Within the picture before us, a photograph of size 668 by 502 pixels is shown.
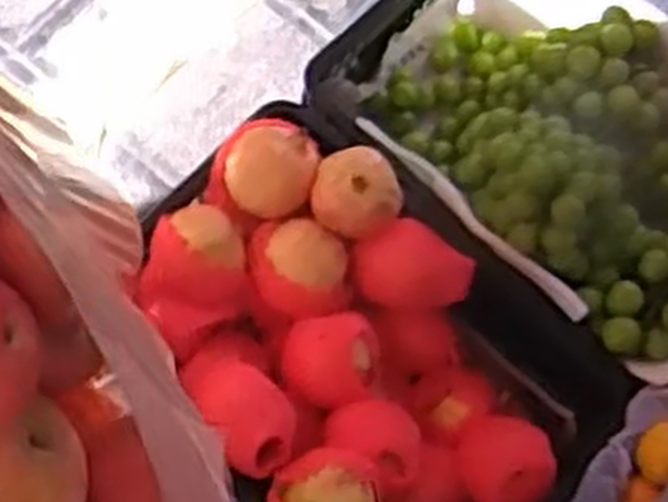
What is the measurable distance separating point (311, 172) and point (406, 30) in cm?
31.0

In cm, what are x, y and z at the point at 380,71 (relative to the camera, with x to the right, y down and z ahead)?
(5.1, -20.4, 137.9)

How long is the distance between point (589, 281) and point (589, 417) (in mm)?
165

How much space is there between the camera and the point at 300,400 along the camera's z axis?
1.202 meters

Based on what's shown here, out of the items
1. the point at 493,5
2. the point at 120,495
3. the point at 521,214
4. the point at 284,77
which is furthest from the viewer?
the point at 284,77

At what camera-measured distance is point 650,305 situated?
122.4 cm

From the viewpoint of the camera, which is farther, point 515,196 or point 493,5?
point 493,5

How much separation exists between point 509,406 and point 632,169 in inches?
11.62

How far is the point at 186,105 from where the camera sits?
1.555m

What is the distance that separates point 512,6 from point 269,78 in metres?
0.334

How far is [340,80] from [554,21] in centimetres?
26.3

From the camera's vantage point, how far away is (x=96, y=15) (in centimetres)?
157.4

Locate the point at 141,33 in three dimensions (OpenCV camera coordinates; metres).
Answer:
(-0.256, -0.290, 1.576)

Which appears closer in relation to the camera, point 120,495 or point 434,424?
point 120,495

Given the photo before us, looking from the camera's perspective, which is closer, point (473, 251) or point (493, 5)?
point (473, 251)

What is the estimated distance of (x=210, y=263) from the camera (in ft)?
3.872

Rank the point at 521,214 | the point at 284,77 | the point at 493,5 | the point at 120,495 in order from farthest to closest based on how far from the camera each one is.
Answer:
the point at 284,77
the point at 493,5
the point at 521,214
the point at 120,495

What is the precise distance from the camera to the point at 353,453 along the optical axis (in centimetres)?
112.0

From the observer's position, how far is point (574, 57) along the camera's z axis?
51.47 inches

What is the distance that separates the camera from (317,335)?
3.897 ft

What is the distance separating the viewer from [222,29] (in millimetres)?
1593

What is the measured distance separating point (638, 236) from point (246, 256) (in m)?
0.389

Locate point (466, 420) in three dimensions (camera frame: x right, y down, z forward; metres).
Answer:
(0.132, 0.171, 1.233)
